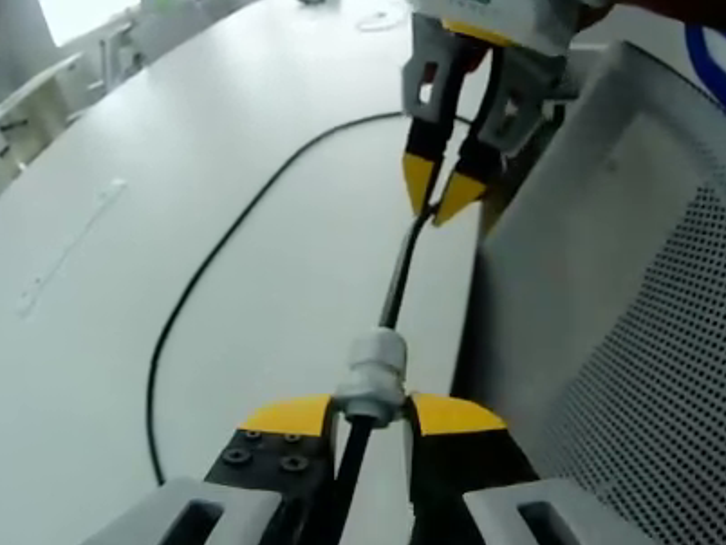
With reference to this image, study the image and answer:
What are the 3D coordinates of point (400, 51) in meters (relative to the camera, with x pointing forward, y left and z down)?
(0.723, -0.080, -0.473)

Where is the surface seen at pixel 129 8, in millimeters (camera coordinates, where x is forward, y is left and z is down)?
(2259, 2072, -2201)

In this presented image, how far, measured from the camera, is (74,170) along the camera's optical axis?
0.656 m

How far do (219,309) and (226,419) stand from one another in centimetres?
11.8

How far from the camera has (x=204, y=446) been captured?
28.0 cm

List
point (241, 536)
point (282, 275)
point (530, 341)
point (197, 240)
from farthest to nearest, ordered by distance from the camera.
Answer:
point (197, 240) > point (282, 275) > point (530, 341) > point (241, 536)

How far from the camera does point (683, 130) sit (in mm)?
134

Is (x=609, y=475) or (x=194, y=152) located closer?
(x=609, y=475)

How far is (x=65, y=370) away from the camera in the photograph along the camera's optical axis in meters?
0.338

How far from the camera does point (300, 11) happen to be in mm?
1153

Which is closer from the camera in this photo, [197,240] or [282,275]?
[282,275]

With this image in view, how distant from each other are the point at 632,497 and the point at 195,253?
45.8 centimetres

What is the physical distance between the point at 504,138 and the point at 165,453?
353mm

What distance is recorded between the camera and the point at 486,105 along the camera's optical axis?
0.185m

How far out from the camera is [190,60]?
99.0cm

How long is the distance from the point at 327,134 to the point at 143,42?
1.261 m

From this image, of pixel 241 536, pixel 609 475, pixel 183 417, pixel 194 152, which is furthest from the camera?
pixel 194 152

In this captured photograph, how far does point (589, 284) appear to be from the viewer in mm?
207

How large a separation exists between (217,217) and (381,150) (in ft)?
0.764

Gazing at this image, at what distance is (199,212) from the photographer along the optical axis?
1.553ft

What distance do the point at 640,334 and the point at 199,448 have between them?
1.065 feet

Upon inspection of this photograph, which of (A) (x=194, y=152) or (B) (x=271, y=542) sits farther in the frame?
(A) (x=194, y=152)

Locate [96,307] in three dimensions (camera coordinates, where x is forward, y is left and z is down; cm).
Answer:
(39.4, 33.1, 5.5)
